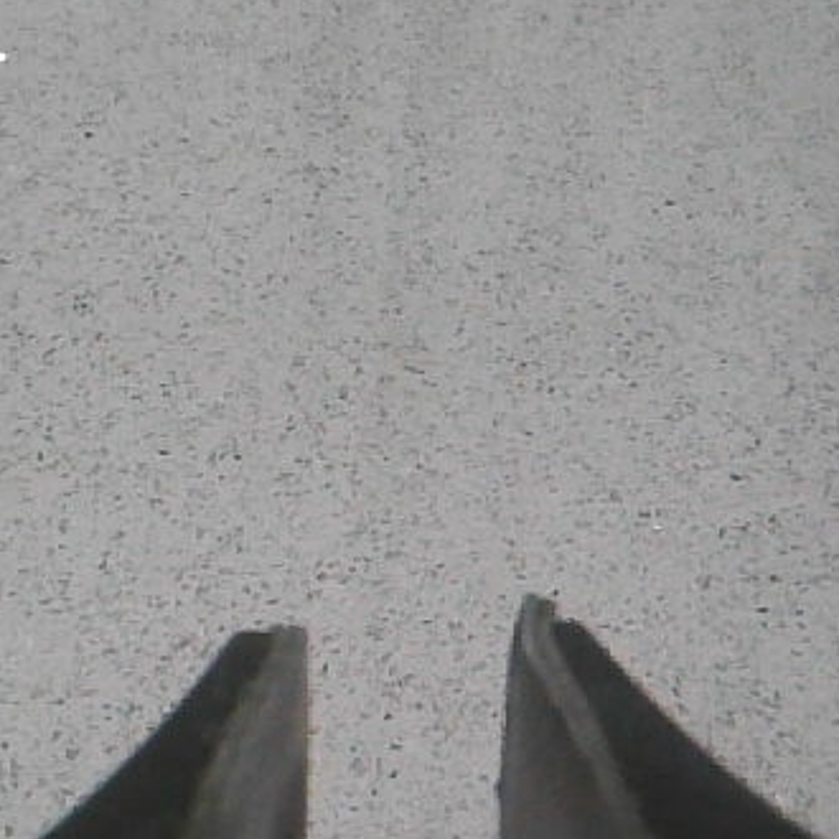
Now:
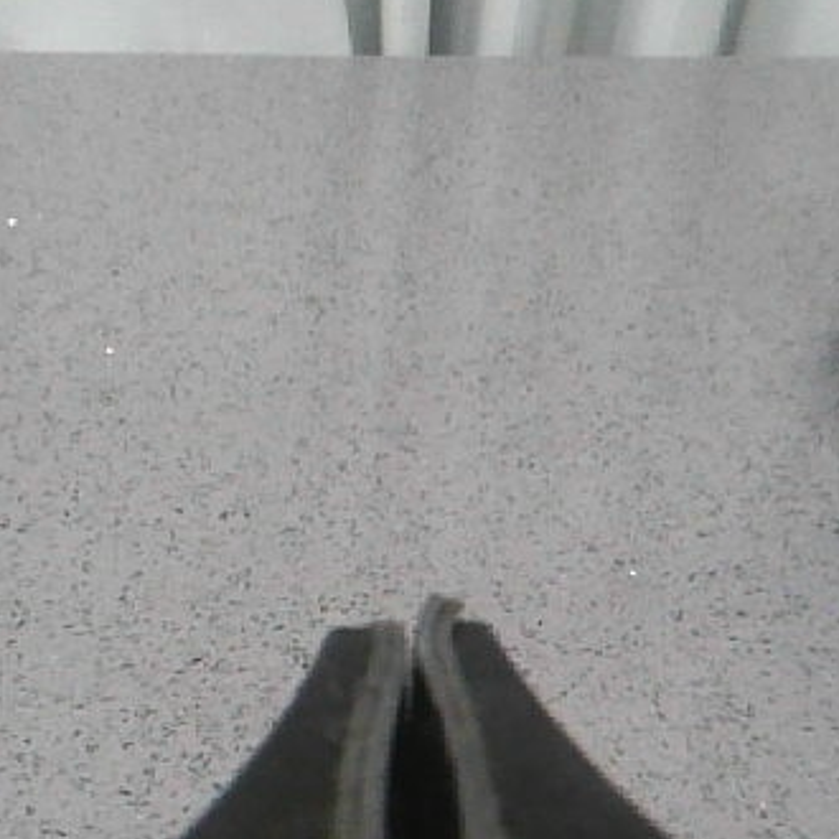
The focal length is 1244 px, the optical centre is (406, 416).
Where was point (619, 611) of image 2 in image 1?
[641, 576]
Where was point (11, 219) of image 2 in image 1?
out of view
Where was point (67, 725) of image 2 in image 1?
[46, 726]
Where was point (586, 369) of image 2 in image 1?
[616, 261]
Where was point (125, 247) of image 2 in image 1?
[99, 100]
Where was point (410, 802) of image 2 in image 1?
on the gripper
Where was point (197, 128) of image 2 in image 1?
out of view
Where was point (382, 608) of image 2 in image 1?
[385, 577]
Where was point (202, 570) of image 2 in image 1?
[189, 529]
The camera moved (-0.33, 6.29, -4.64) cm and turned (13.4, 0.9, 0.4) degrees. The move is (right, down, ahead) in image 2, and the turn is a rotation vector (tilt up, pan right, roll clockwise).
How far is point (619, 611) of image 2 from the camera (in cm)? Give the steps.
Match in image 1: (641, 576)
Lens distortion: small
Without the rotation = (641, 576) rotated by (-13.4, -0.9, -0.4) degrees = (636, 884)
Parallax in y = 884 − 611 = 273 px
Pixels from centre = 884 − 416 = 468 px
Depth = (focal length × move down − pixels from centre × move ahead) / parallax = (1244 × 6.29 − 468 × (-4.64)) / 273 = (7824.76 − (-2171.52)) / 273 = 9996.28 / 273 = 36.6 cm
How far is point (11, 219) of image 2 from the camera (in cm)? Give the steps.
Match in image 1: out of view, so can't triangulate
Depth ≈ 52.0 cm
